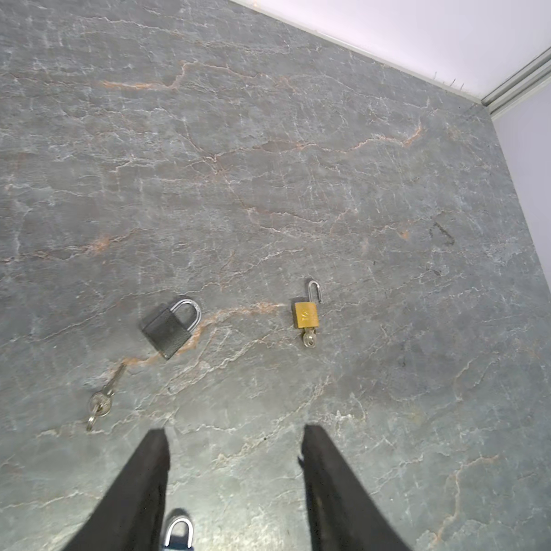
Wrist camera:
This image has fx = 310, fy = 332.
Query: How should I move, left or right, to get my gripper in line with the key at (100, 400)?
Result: left
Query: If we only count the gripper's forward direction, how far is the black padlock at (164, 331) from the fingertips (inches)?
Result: 5.9
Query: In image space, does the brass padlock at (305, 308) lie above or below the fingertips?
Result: Above
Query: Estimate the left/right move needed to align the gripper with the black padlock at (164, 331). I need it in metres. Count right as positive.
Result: -0.052
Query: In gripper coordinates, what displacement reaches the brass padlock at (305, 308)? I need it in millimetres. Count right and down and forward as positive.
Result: 80, 86, 205
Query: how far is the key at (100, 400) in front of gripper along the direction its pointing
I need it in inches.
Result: 4.4
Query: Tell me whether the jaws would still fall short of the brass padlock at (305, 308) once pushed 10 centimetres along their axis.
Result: Yes
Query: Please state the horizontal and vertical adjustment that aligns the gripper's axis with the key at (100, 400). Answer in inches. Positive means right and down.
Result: -3.9, 4.1
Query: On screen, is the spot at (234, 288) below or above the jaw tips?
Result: Above
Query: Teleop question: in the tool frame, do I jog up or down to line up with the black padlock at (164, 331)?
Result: down
